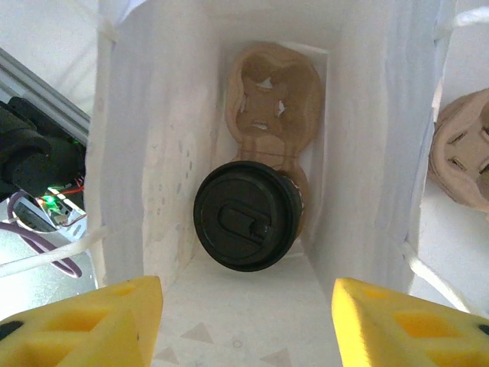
To come in line with the gripper, the brown cardboard cup carrier at pixel [272, 99] has to travel across the image to the left.
Pushing the coffee cup at pixel [246, 216] to the brown cardboard cup carrier at pixel [272, 99] moves it, in depth from the camera, farther
Considering only the image's vertical axis, the way the brown cardboard cup carrier at pixel [272, 99] lies from the coffee cup at pixel [246, 216] is up.
